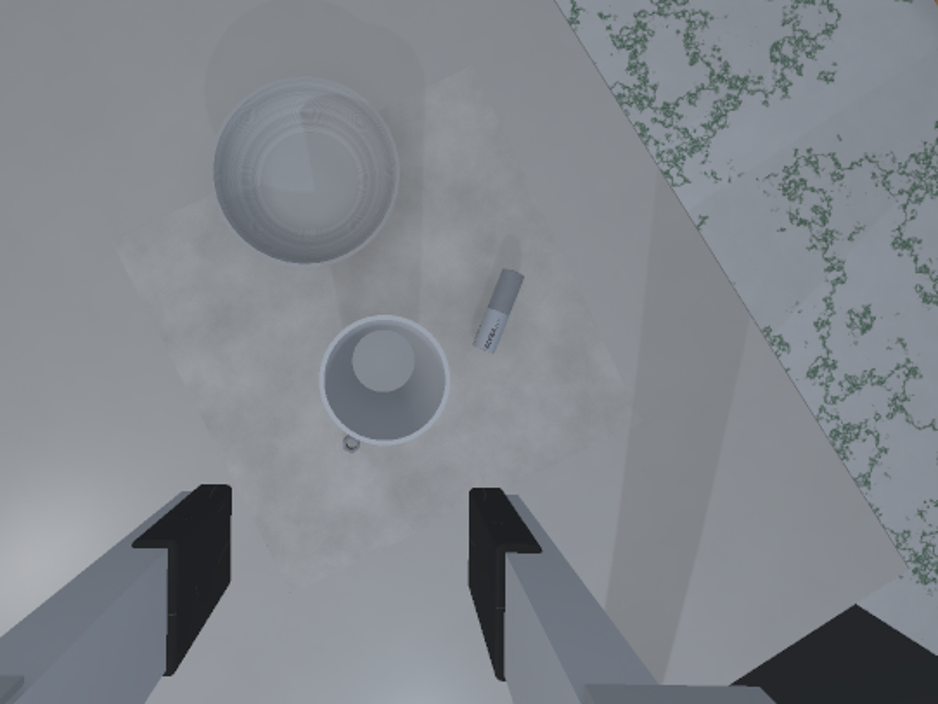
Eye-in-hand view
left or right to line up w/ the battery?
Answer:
right
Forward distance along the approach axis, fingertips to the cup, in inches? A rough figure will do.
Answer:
12
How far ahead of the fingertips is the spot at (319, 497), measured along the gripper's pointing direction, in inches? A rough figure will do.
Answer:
12
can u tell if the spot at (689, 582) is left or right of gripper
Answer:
right
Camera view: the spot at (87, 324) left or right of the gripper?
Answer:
left
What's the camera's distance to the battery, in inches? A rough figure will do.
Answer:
17
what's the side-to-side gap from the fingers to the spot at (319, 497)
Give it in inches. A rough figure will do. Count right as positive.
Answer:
-2
